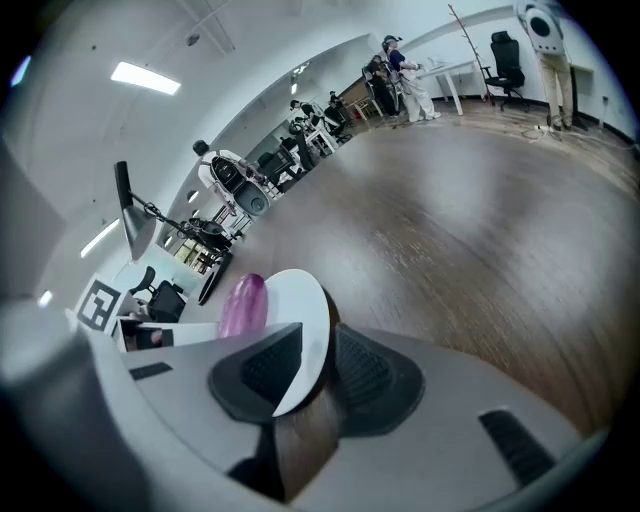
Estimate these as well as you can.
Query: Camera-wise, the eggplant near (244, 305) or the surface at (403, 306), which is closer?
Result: That would be the surface at (403, 306).
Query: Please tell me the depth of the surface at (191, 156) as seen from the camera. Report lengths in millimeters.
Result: It's 2343 mm away.
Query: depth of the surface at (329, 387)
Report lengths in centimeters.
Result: It's roughly 8.7 cm from the lens.
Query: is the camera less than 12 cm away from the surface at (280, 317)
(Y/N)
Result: N
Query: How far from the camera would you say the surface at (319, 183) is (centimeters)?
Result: 35.5 cm from the camera.
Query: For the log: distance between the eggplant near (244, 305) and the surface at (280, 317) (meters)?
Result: About 0.043 m apart.
